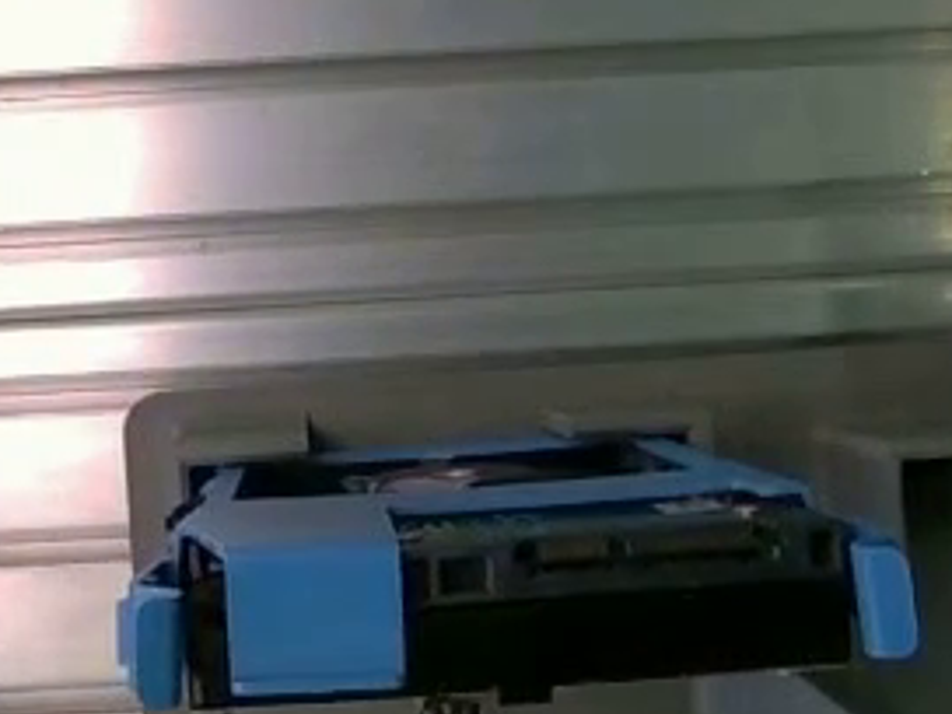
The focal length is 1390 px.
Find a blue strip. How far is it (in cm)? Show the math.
Location: (883, 568)
Edges: (879, 542), (892, 660)
Span in the image = sqrt((892 - 879)**2 + (660 - 542)**2) = 119 px
True span ~ 1.7 cm
Distance from the camera = focal length * true span / span in the image = 1390 * 1.7 / 119 = 19.9 cm
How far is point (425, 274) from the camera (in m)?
0.36
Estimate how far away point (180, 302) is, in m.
0.36
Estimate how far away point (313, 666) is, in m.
0.20
